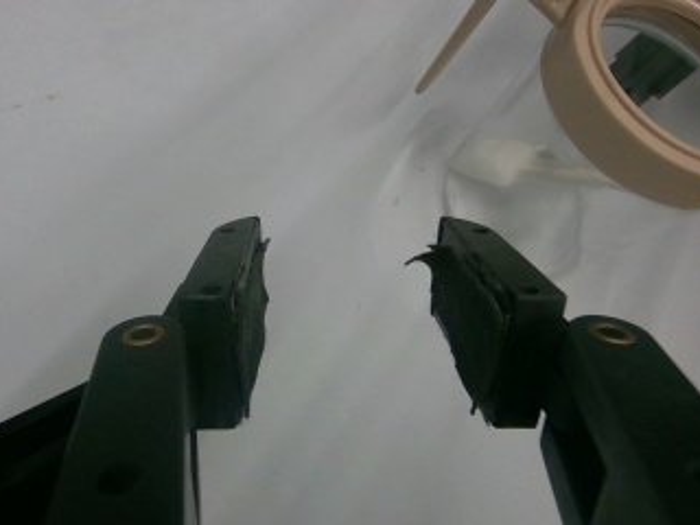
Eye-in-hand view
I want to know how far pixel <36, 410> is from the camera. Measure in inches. 2.5
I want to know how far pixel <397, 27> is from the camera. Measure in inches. 10.3
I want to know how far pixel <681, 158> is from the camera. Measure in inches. 5.5
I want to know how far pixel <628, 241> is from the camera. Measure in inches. 9.8
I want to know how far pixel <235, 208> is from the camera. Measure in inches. 7.7
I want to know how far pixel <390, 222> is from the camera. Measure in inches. 8.4
